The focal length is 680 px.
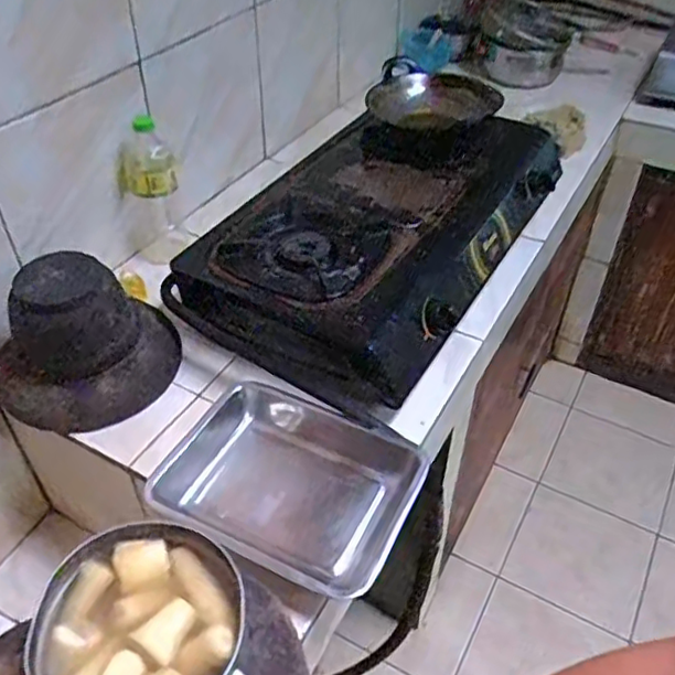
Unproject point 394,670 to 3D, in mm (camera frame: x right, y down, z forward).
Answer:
(114, 669, 1359)

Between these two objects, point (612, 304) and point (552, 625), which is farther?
point (612, 304)

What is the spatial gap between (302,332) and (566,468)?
1.118 meters

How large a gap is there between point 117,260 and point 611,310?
1.316 meters

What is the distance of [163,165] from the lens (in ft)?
3.412

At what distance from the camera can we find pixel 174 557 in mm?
609

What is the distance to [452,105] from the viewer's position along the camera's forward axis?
4.041 ft

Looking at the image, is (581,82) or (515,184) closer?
(515,184)

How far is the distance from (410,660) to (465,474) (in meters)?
0.394

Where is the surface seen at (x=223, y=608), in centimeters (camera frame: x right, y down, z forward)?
(-9.8, 23.2, 58.0)

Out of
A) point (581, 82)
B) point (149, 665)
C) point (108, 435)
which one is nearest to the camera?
point (149, 665)

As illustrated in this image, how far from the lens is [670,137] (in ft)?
5.074

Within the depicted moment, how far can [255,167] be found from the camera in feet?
4.360

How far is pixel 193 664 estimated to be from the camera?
536mm

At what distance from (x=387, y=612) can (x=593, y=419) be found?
0.787 meters

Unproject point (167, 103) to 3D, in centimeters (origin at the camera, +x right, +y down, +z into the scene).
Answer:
(-29.3, -40.3, 116.3)

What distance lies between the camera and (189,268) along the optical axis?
3.019ft

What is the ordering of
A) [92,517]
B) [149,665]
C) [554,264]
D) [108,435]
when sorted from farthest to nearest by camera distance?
[554,264] → [92,517] → [108,435] → [149,665]

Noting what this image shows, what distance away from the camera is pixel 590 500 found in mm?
1667

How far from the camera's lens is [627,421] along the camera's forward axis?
6.037ft

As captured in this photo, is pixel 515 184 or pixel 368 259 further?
pixel 515 184

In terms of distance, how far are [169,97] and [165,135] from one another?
6.7 centimetres

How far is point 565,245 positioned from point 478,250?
42.7 cm
